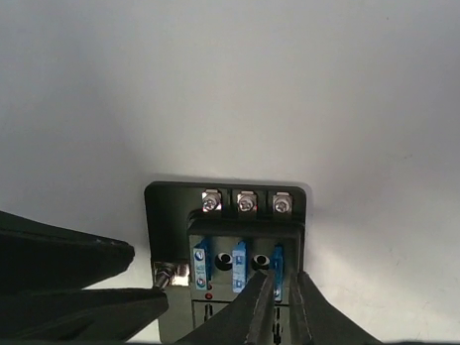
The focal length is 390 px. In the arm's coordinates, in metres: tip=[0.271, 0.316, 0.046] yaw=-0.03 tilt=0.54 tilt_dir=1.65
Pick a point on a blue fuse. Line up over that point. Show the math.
Blue fuse: at (240, 253)
Going straight down, the gripper lands at: (277, 262)
Error right in the picture ≈ -0.015 m
Error up in the picture ≈ 0.005 m
Picture right, in the arm's axes = (cos(yaw), sin(yaw)) = (cos(-0.03), sin(-0.03)) = (1.000, -0.030)
Picture up, in the arm's axes = (-sin(yaw), cos(yaw)) = (0.030, 1.000)
Move = error right * picture right + error up * picture up = -0.015 * (1.000, -0.030) + 0.005 * (0.030, 1.000) = (-0.015, 0.005) m
Goal = tip + move = (0.271, 0.316) + (-0.015, 0.005) = (0.256, 0.321) m
Length of the move = sqrt((-0.015)^2 + 0.005^2) = 0.016 m
Lined up before the move (within 0.02 m)? 0.016 < 0.02, so yes
